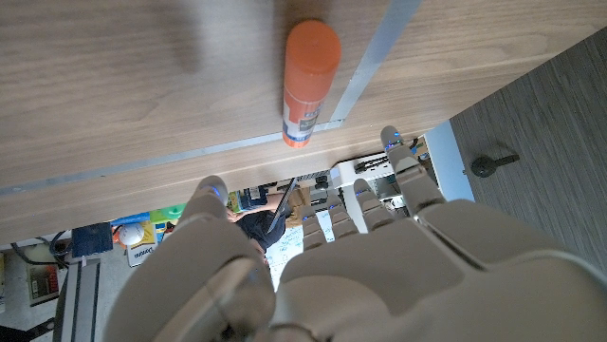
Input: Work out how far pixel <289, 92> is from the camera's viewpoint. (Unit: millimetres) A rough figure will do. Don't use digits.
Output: One hundred twenty-one millimetres.
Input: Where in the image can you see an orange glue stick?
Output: <308, 81>
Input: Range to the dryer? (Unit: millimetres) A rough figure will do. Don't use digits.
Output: No dryer in view.
